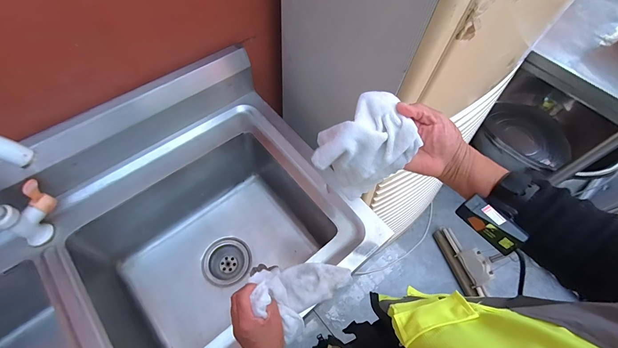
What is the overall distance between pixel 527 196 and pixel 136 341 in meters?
0.669

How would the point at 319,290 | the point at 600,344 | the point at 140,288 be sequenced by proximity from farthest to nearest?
1. the point at 140,288
2. the point at 319,290
3. the point at 600,344

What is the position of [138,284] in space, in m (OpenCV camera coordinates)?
(-0.384, 0.249, 0.677)

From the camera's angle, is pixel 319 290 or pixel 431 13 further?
pixel 319 290

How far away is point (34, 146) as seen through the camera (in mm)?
497

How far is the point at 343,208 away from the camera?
59.9 cm

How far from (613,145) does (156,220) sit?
1366 millimetres

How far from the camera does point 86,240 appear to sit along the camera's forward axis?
577 millimetres

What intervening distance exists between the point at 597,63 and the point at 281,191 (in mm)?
1035

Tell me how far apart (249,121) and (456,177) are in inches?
18.32

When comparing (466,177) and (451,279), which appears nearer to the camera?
(466,177)

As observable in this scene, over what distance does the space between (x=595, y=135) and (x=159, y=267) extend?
184.0 cm

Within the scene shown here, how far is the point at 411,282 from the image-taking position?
1.367 metres

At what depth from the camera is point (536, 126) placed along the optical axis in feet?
5.240

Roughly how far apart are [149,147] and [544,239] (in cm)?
71.6

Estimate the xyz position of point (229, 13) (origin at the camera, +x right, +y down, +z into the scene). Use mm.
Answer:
(-171, -346, 649)

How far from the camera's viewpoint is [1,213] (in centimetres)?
45.9

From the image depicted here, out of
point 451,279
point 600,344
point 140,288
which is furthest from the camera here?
point 451,279

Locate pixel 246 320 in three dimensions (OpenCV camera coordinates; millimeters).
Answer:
(-89, 207, 425)

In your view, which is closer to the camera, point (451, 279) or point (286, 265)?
point (286, 265)

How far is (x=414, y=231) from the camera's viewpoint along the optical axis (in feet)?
4.859

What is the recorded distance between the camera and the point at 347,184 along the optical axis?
41.9cm

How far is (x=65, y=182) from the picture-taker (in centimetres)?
55.6
